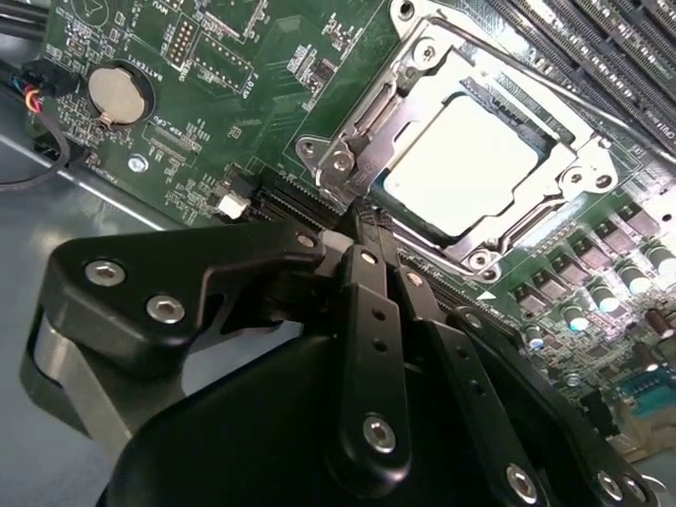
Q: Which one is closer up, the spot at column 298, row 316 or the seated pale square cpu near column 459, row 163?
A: The nearer one is the spot at column 298, row 316.
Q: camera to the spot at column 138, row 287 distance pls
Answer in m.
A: Maybe 0.071 m.
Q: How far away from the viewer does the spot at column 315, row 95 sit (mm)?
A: Somewhere near 145 mm.
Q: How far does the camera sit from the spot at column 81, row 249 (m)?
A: The camera is 0.072 m from the spot at column 81, row 249.
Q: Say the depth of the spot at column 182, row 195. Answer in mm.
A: About 174 mm.
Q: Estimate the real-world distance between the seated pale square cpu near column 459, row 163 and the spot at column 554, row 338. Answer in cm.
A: Somewhere around 10.5 cm.
